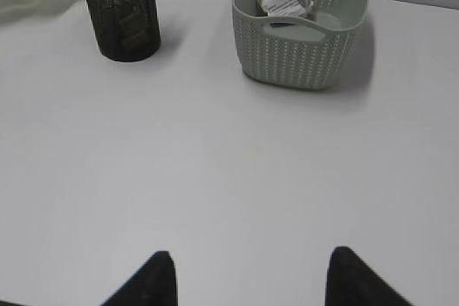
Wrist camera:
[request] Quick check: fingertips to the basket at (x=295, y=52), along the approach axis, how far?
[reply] 0.389 m
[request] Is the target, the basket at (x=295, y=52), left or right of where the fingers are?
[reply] right
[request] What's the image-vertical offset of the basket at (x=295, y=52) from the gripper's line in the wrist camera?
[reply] 0.019 m up
